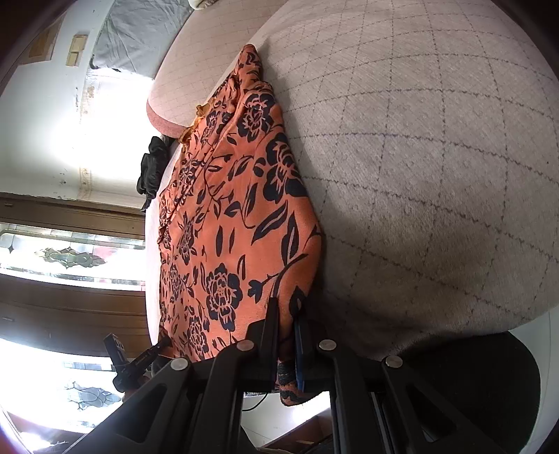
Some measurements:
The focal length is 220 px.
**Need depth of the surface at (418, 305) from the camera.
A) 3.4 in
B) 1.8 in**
A)

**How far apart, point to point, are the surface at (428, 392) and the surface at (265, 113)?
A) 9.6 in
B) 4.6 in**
A)

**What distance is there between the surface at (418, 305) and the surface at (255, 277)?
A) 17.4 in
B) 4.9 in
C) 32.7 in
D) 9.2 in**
B)

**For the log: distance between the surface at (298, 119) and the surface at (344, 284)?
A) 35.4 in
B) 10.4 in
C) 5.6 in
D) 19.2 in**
C)

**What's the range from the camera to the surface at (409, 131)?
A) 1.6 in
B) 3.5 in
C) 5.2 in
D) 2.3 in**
B)

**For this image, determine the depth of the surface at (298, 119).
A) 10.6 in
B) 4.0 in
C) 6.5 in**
C)

